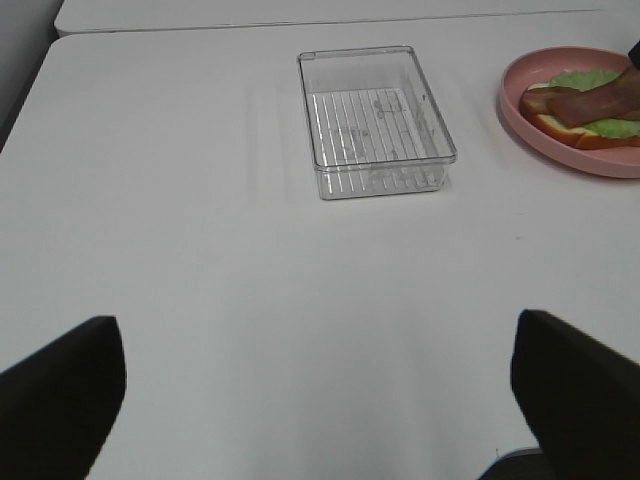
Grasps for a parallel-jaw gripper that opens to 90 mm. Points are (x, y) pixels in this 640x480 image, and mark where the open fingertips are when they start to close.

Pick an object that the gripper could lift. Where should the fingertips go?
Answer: [[405, 120], [444, 116]]

